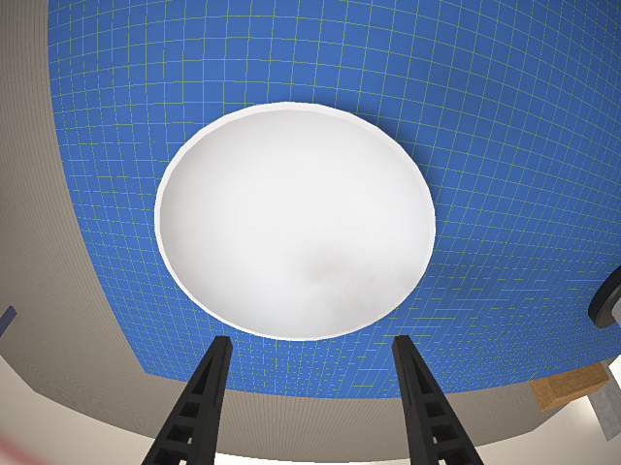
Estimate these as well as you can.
Please identify which of the point at [387, 406] and the bowl at [294, 221] is nearest the camera.
=> The bowl at [294, 221].
What's the distance to the point at [514, 275] from the camera position?
=> 0.196 meters.
Depth estimate for the point at [281, 112], please.
=> 0.113 meters.
What is the depth value of the point at [323, 273]?
=> 0.187 meters.
I'd like the distance from the camera to the point at [68, 336].
=> 1.904 meters.
Estimate the camera's range to the point at [157, 109].
=> 0.136 meters.
Camera distance of the point at [311, 306]?
=> 0.190 meters.
Tell me the distance between the point at [387, 406] and the point at [157, 109].
=> 2.746 meters.
